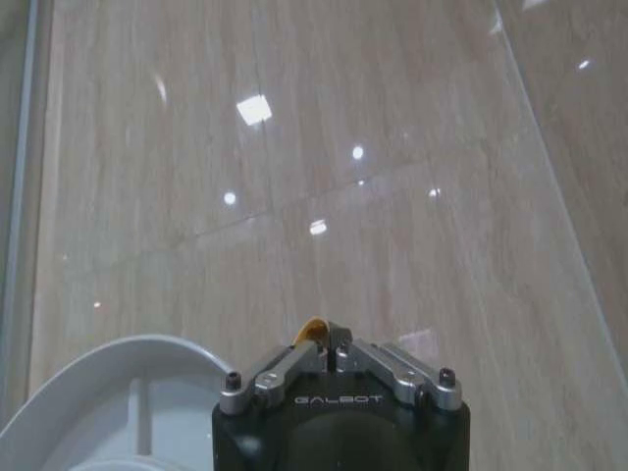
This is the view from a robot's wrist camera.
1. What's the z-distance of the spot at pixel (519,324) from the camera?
Approx. 24 inches
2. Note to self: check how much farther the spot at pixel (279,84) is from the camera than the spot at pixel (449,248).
Approx. 6 inches
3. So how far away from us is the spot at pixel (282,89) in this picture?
Approx. 32 inches
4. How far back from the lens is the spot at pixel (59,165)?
Approx. 36 inches
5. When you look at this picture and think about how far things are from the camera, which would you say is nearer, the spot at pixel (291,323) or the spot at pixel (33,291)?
The spot at pixel (291,323)
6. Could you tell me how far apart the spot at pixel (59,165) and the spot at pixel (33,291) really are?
Approx. 11 inches
